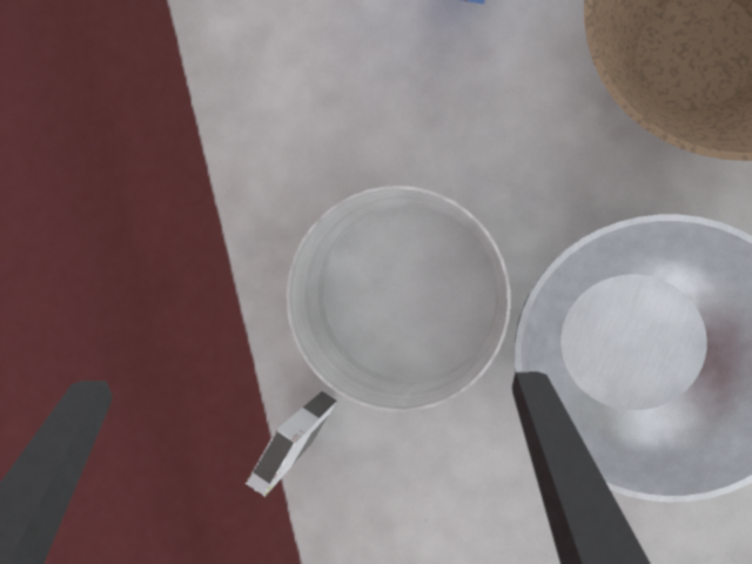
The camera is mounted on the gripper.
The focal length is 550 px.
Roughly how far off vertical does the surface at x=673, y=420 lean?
about 51 degrees

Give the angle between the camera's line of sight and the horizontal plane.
about 79 degrees

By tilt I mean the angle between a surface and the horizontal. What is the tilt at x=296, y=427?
about 90 degrees

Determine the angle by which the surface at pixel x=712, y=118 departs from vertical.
about 29 degrees

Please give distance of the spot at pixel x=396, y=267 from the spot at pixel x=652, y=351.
about 15.5 cm

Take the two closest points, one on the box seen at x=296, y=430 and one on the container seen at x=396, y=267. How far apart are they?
about 2.5 cm

